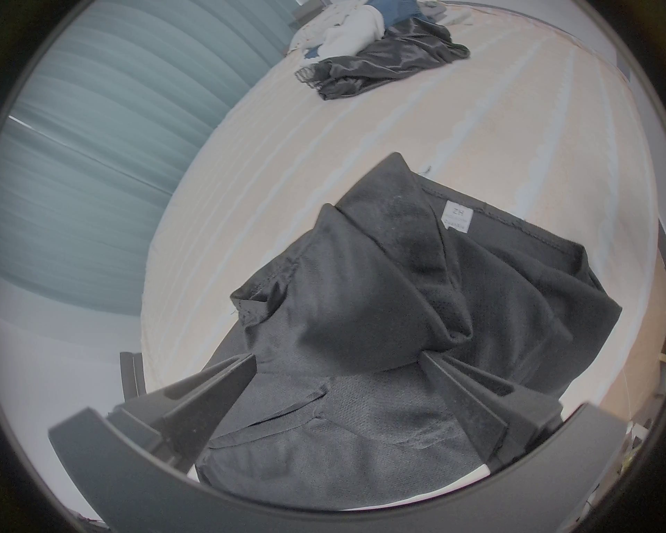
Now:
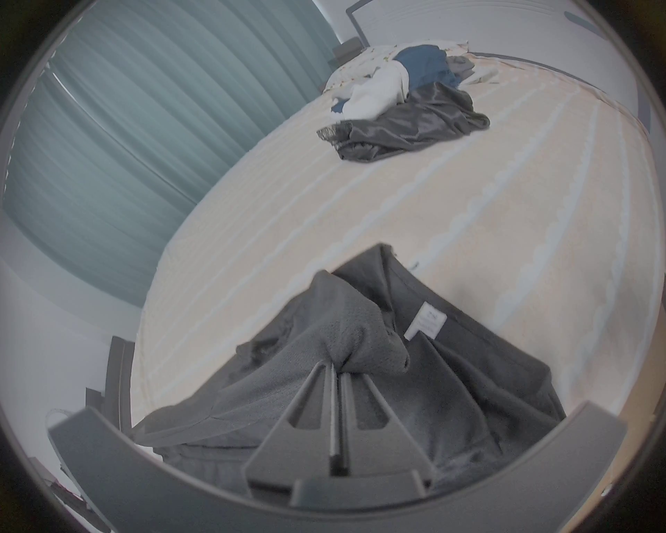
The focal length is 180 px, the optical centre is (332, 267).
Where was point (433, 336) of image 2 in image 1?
[465, 231]
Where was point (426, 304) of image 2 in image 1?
[449, 202]
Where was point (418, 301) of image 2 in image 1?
[439, 201]
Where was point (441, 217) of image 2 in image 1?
[442, 127]
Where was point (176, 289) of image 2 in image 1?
[170, 278]
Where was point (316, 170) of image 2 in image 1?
[298, 115]
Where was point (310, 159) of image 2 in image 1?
[289, 109]
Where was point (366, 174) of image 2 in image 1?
[354, 105]
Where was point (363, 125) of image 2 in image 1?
[344, 60]
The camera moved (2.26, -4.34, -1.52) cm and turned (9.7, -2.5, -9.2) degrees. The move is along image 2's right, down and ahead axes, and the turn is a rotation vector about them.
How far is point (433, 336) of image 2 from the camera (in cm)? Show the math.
Match in image 1: (465, 231)
Lens distortion: too large to triangulate
Depth by eye ≈ 12.0 cm
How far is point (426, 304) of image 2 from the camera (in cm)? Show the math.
Match in image 1: (449, 202)
Lens distortion: too large to triangulate
Depth by eye ≈ 13.3 cm
